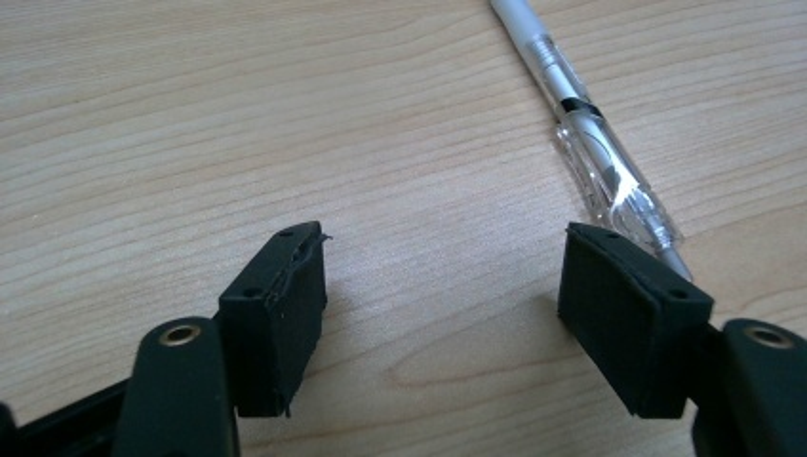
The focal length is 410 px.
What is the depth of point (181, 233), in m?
0.120
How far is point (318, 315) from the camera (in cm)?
10.0
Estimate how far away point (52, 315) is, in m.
0.108
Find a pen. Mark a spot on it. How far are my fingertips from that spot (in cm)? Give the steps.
Where the fingertips would meet: pixel (438, 256), depth: about 11.4 cm
Pen: pixel (596, 158), depth: about 12.6 cm
Ahead = object depth - fingertip depth = 12.6 - 11.4 = 1.2 cm
Right of the fingertips: about 4.9 cm
Down from the fingertips: about -2.9 cm
Straight-line distance = sqrt(ahead^2 + right^2 + down^2) = sqrt(1.2^2 + 4.9^2 + (-2.9)^2) = 5.8 cm
